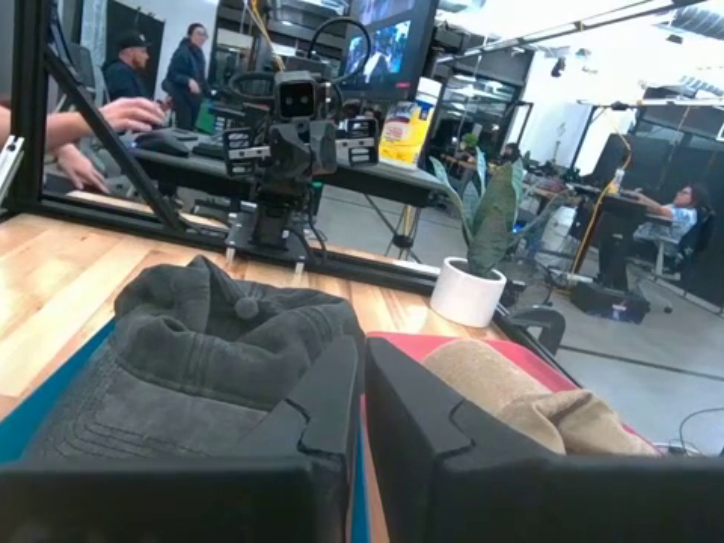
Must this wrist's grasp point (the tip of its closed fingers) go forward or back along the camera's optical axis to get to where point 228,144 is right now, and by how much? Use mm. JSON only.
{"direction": "forward", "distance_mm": 449}

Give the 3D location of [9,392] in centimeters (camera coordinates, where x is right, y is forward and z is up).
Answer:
(-25.8, 33.2, -8.9)

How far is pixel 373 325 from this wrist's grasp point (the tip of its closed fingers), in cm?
52.7

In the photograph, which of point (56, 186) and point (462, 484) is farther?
point (56, 186)

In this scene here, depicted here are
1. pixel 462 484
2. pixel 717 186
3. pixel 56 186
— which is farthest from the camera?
pixel 717 186

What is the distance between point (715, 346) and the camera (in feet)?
13.32

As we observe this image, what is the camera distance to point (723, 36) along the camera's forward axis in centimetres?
451.4

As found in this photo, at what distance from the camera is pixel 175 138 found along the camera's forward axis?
1158mm

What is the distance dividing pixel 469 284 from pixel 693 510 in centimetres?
68.5

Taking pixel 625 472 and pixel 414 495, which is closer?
pixel 625 472

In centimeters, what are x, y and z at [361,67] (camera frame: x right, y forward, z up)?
(-0.5, 119.7, 49.8)

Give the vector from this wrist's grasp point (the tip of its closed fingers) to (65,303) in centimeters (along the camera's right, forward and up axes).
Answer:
(-30.1, 35.9, -1.4)

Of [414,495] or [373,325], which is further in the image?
[373,325]

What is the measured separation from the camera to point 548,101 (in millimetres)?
4937

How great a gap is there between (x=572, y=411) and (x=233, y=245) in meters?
0.51

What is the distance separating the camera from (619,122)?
4.83 m

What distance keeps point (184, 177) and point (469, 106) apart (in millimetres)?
4280

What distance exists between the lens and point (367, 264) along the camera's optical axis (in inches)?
32.33

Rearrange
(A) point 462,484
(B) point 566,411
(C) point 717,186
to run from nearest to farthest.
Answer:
1. (A) point 462,484
2. (B) point 566,411
3. (C) point 717,186

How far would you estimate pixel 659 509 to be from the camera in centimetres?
3.7

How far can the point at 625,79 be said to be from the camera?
188.15 inches

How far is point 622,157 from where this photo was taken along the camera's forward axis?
4540 millimetres

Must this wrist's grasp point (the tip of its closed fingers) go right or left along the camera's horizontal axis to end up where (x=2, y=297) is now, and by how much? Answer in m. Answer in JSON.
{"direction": "left", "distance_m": 0.352}

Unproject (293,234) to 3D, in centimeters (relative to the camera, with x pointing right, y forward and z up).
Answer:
(-11.5, 80.0, 6.1)

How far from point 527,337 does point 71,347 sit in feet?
1.85

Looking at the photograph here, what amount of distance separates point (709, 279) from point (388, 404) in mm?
5519

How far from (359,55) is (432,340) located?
1.06 meters
